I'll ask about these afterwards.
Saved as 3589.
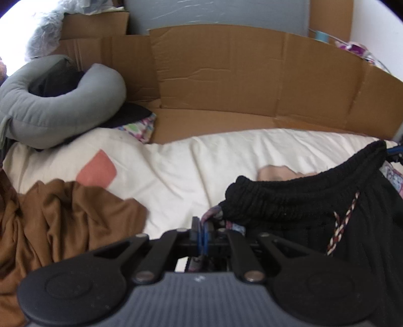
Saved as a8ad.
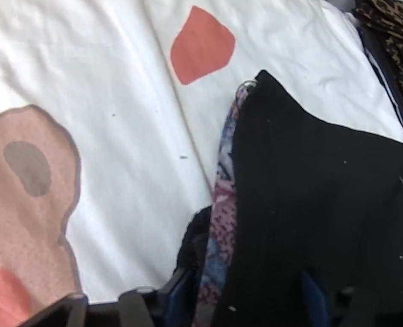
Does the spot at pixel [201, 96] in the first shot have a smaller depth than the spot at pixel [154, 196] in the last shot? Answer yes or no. no
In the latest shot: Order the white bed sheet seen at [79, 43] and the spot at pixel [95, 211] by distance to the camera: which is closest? the spot at pixel [95, 211]
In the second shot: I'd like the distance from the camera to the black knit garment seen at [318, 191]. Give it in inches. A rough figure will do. 7 inches
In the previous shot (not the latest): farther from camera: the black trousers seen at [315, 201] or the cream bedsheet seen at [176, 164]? the cream bedsheet
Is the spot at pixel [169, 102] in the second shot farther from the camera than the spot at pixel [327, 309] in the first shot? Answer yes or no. yes
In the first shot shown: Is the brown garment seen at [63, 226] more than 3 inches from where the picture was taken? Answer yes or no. yes
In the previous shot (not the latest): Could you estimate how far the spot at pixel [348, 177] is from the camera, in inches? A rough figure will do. 7 inches
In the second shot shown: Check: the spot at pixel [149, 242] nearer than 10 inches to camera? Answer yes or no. yes
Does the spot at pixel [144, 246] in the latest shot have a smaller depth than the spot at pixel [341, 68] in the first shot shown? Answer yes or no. yes
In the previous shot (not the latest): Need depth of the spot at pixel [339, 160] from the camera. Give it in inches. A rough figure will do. 11 inches
